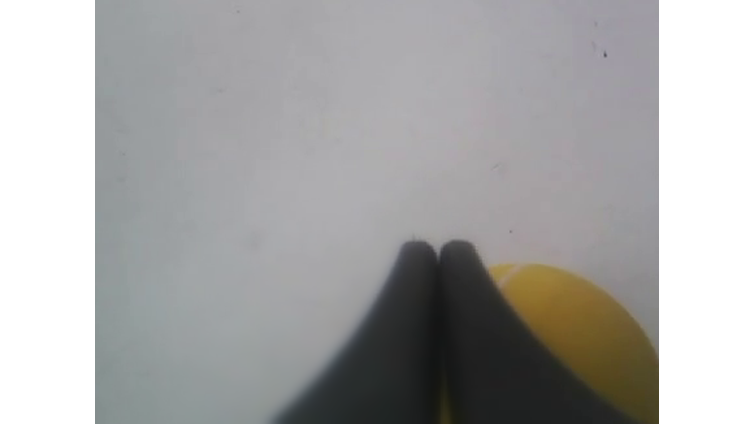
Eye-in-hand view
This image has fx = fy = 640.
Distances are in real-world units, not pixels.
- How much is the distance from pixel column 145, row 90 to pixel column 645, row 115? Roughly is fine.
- about 17 cm
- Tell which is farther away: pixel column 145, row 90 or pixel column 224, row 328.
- pixel column 145, row 90
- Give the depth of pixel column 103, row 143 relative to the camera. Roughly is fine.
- about 23 cm
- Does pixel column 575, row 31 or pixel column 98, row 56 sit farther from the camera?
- pixel column 98, row 56
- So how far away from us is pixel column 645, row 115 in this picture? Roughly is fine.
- about 19 cm
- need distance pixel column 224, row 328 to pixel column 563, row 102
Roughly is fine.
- about 13 cm
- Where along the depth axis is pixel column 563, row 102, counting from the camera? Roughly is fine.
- about 19 cm
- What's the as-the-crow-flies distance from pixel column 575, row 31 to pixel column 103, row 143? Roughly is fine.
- about 17 cm
